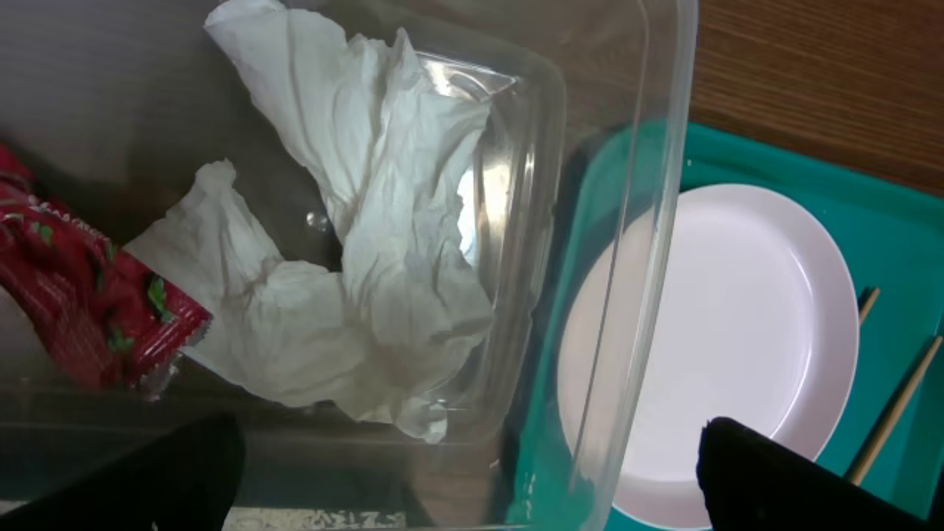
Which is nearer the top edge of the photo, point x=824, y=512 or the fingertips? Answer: The fingertips are nearer the top of the photo than point x=824, y=512.
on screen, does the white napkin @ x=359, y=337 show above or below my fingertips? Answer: The white napkin @ x=359, y=337 appears above the fingertips in the photo.
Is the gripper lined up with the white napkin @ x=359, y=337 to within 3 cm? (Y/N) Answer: N
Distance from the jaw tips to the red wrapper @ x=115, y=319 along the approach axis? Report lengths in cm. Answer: 7 cm more.
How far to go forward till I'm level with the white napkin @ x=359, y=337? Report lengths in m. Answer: 0.09 m ahead.
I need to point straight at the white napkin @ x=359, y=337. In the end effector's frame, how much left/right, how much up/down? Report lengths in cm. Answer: Move 5 cm left and 4 cm down.
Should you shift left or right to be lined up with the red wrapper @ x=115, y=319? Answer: I'm going with left.
